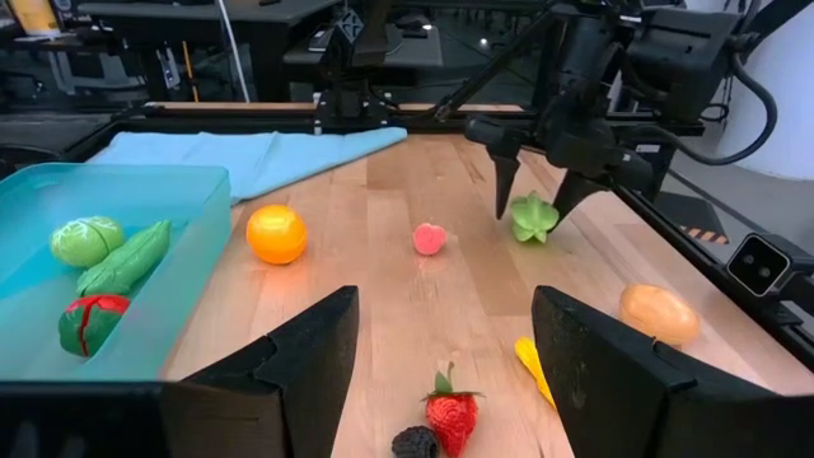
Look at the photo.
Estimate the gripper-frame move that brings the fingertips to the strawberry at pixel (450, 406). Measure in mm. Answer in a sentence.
Getting the fingertips onto the strawberry at pixel (450, 406) requires moving 13 millimetres right, 125 millimetres down and 98 millimetres forward.

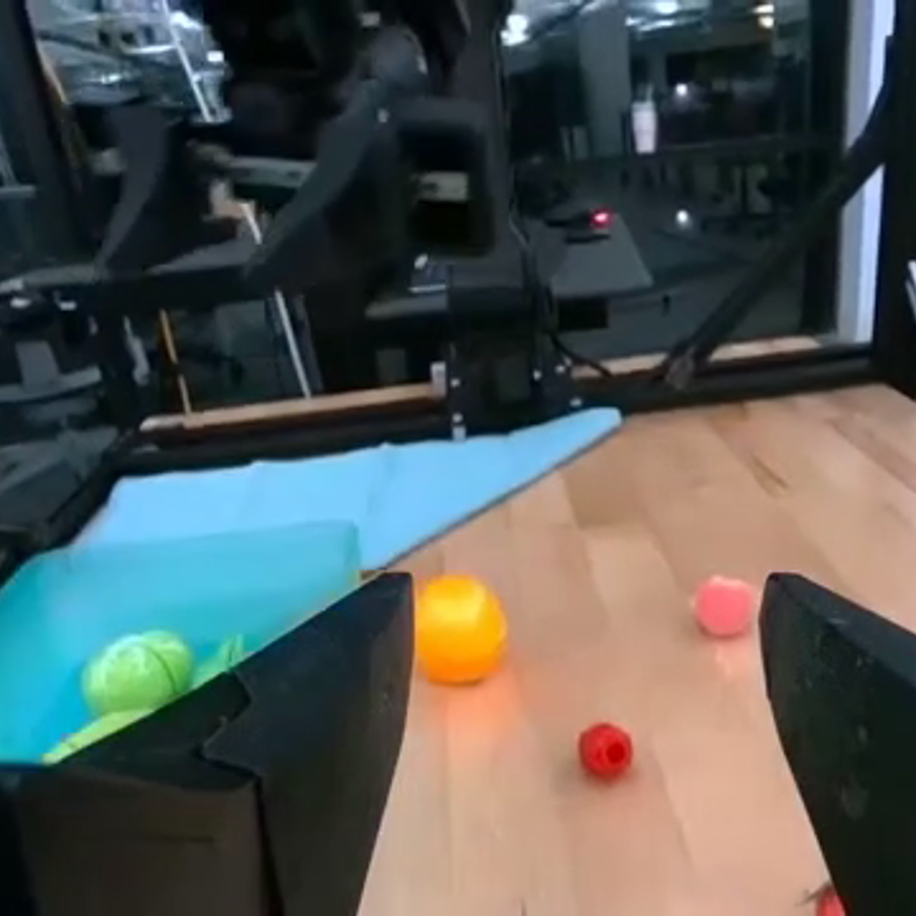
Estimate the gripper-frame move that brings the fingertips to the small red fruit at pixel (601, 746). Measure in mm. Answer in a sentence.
Getting the fingertips onto the small red fruit at pixel (601, 746) requires moving 26 millimetres right, 181 millimetres down and 198 millimetres forward.

